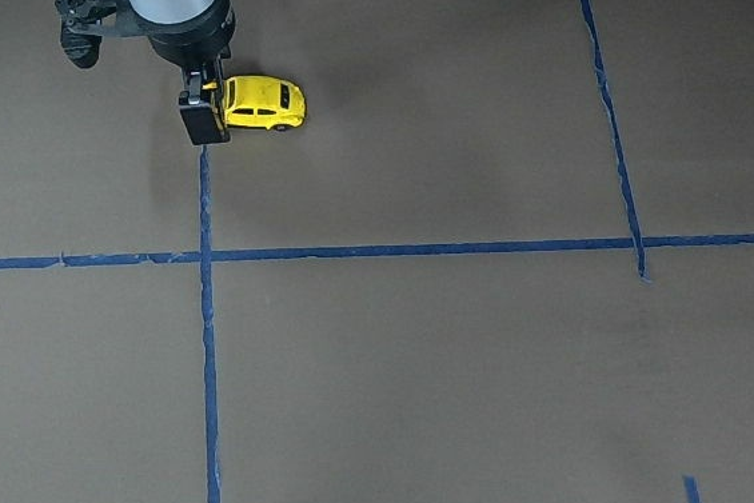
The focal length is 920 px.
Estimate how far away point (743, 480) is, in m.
0.776
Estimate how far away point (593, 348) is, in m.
0.814
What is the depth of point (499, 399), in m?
0.792
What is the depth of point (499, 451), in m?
0.776
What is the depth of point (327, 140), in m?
0.883
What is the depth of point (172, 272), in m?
0.823
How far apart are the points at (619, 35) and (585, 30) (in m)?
0.037
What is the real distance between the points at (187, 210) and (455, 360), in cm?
27.5
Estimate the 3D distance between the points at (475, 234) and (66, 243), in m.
0.375
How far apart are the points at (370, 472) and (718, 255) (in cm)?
38.5
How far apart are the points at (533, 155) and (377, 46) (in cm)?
18.7
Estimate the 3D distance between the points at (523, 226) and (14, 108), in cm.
49.5
